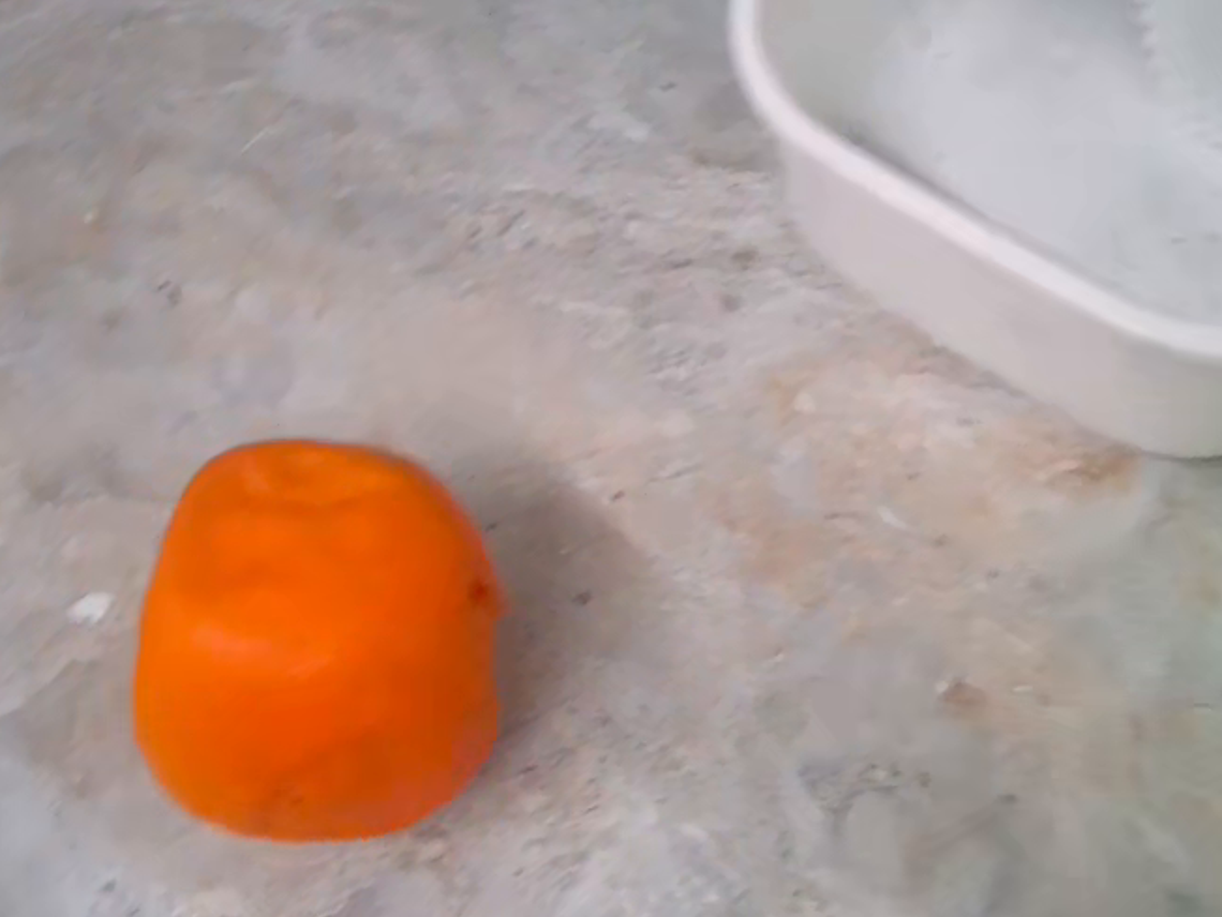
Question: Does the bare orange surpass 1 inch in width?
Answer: Yes

